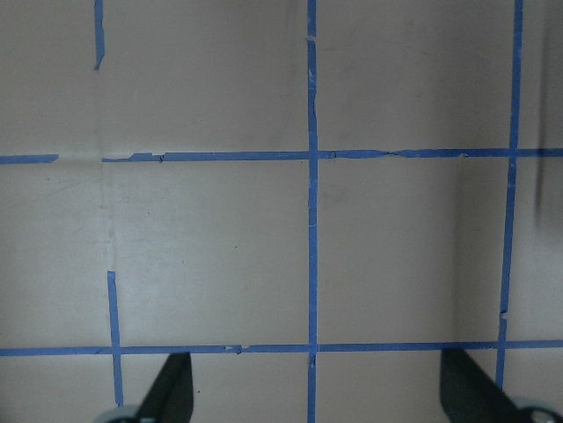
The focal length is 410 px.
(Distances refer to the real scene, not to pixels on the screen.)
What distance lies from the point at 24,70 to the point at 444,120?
1.613 feet

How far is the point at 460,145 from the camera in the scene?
48.0 centimetres

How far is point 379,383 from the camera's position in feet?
1.69

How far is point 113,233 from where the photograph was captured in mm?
490

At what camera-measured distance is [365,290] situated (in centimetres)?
50.0

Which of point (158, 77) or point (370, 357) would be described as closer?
point (158, 77)

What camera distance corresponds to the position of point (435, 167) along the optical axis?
19.01 inches

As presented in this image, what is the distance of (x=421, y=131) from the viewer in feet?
1.57

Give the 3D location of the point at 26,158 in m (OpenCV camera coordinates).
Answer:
(-0.307, -0.060, 0.478)

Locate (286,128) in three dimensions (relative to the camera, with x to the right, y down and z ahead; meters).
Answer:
(0.000, -0.094, 0.476)

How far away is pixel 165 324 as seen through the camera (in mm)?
503

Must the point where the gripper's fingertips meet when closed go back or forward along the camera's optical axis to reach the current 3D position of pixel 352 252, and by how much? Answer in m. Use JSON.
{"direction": "forward", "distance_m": 0.335}

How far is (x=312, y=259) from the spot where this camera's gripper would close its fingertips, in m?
0.34

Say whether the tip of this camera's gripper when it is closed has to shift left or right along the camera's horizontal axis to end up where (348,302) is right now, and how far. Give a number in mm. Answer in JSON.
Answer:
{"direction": "right", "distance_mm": 66}

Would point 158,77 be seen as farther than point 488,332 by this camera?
No

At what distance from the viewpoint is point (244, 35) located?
1.522ft

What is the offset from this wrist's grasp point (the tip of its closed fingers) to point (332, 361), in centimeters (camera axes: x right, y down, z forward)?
(4.6, 13.2, 35.1)

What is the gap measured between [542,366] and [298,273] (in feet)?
1.09

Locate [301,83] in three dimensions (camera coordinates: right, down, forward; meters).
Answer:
(0.017, -0.145, 0.471)

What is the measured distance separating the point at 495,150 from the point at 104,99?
46.3 centimetres

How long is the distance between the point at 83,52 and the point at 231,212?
25.0 cm

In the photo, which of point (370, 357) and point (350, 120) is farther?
point (370, 357)

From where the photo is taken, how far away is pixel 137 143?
477mm

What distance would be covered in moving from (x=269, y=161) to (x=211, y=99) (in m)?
0.10

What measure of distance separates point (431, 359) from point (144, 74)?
49.0 centimetres
